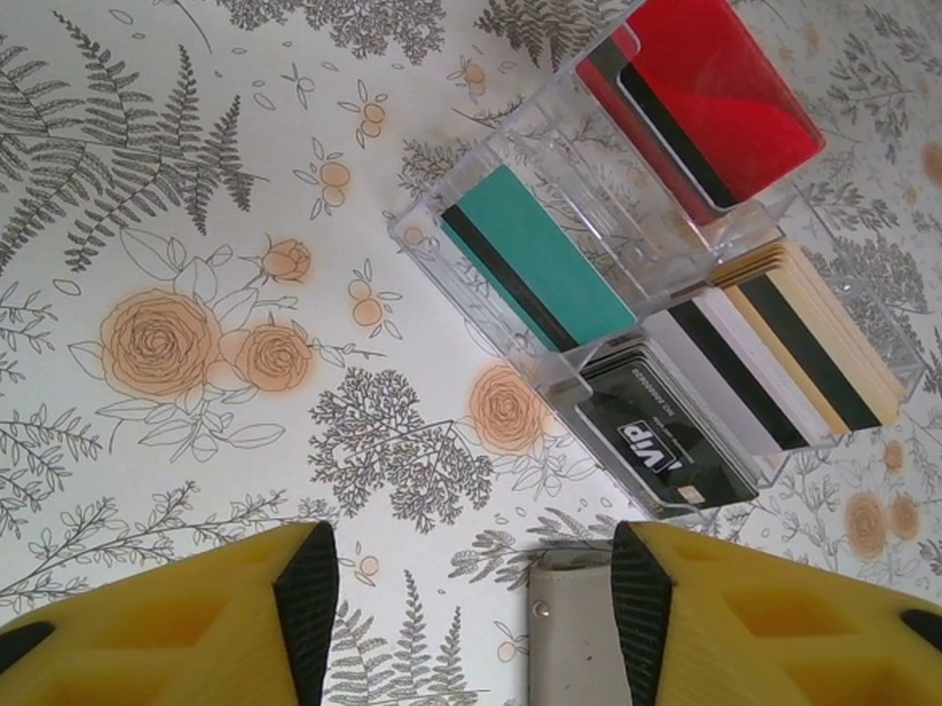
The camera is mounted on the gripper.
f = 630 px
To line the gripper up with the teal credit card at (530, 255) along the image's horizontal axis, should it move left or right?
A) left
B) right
B
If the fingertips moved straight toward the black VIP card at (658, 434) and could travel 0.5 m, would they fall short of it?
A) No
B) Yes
A
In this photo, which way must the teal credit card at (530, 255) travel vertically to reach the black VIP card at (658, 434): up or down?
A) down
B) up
A
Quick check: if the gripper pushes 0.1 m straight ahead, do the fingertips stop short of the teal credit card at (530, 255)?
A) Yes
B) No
A
